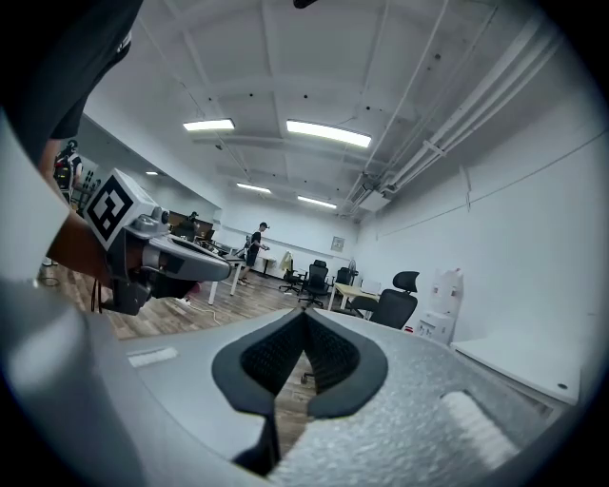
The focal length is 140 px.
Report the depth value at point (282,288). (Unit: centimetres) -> roughly 424.5 centimetres
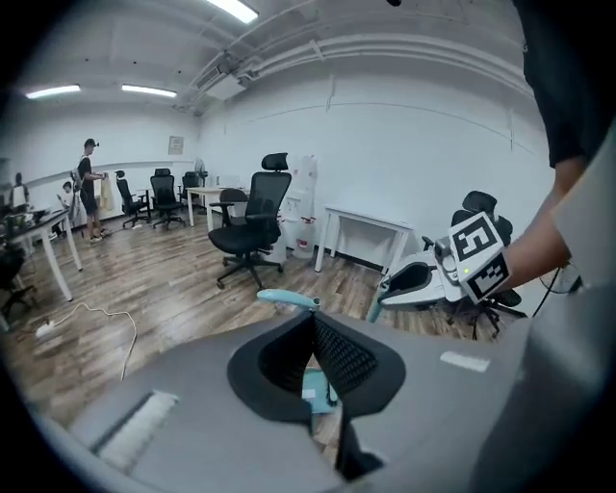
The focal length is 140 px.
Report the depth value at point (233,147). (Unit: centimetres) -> roughly 253.6 centimetres
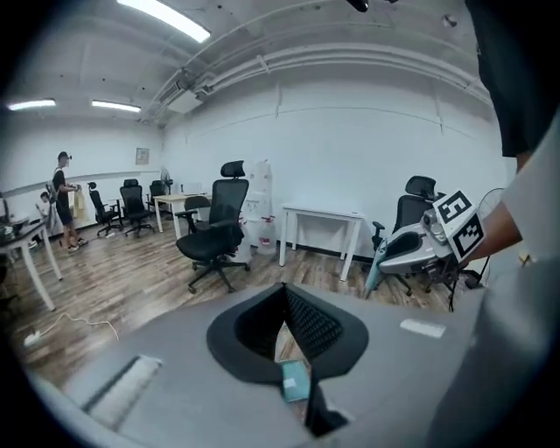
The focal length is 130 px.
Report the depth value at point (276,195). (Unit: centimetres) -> roughly 202.8 centimetres
